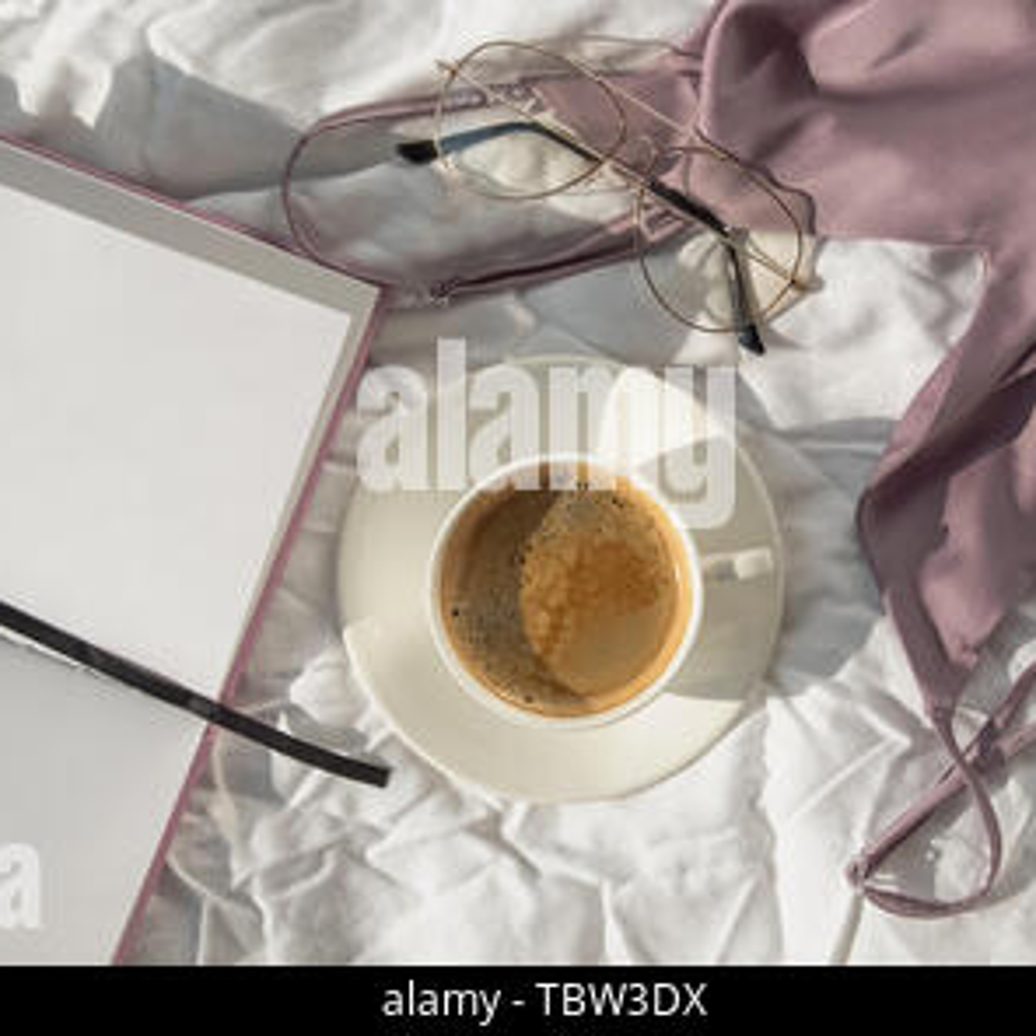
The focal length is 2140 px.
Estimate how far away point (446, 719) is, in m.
0.699
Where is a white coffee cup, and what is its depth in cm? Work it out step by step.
Location: (687, 554)
Edges: (428, 607), (771, 561)
Size in pixels = √((771 − 428)² + (607 − 561)²) = 346 px
Real size ≈ 11.0 cm
Depth = focal length × real size ÷ size in pixels = 2140 × 11.0 ÷ 346 = 68.0 cm
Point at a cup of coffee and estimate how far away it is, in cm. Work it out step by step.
Location: (568, 593)
Edges: (428, 607), (768, 568)
Size in pixels = √((768 − 428)² + (607 − 568)²) = 342 px
Real size ≈ 11.2 cm
Depth = focal length × real size ÷ size in pixels = 2140 × 11.2 ÷ 342 = 70.1 cm
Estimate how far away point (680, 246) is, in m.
0.729
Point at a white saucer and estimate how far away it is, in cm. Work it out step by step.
Location: (523, 747)
Edges: (344, 642), (782, 607)
Size in pixels = √((782 − 344)² + (642 − 607)²) = 439 px
Real size ≈ 14.4 cm
Depth = focal length × real size ÷ size in pixels = 2140 × 14.4 ÷ 439 = 70.2 cm
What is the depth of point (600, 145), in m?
0.723
